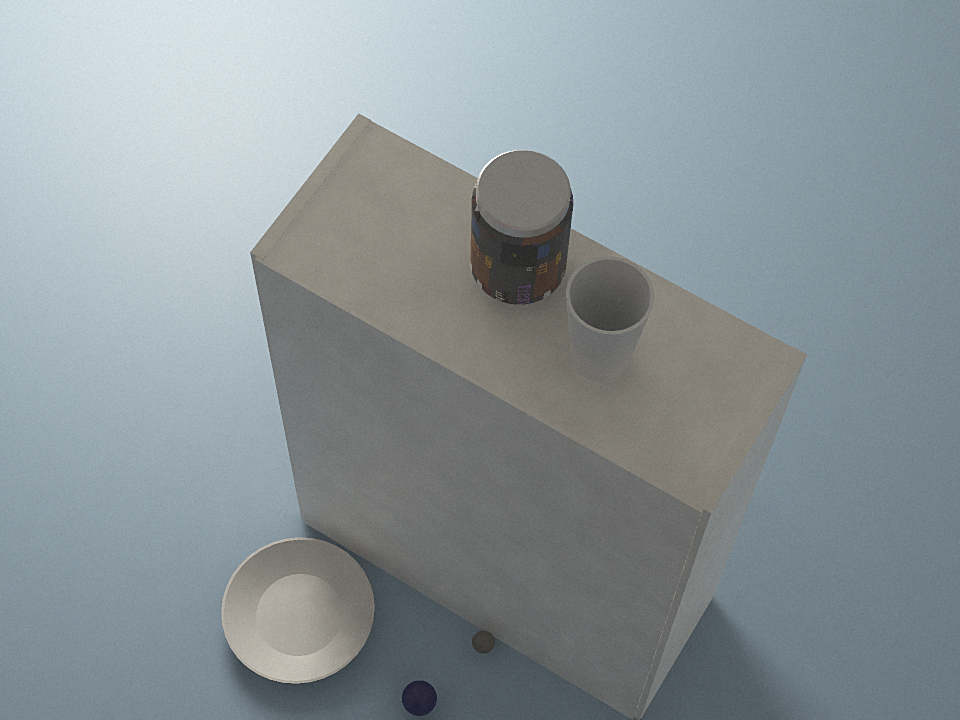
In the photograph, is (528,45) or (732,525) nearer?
(732,525)

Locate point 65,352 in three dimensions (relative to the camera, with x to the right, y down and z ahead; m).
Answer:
(-0.514, -0.009, 2.306)

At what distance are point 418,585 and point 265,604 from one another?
0.18 metres

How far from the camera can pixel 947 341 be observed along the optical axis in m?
2.33

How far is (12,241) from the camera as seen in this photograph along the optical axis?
2.38 metres

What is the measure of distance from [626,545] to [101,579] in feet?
2.48

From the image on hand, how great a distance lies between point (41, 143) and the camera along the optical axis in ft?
8.01

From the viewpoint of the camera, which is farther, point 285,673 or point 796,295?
point 796,295

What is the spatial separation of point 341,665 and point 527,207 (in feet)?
2.57

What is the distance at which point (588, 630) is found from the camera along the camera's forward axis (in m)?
1.95

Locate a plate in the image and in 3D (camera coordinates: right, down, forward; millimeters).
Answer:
(297, 610), at (-212, 291, 2159)

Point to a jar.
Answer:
[520, 226]

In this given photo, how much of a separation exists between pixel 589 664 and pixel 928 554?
457mm

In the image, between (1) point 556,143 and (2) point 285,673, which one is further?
(1) point 556,143

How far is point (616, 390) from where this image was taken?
1.59 m

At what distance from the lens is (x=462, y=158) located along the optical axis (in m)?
2.44

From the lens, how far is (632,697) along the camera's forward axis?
6.709 feet

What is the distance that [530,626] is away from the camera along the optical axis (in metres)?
2.04

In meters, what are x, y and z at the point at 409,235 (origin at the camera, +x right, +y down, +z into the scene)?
(-0.063, -0.111, 1.653)
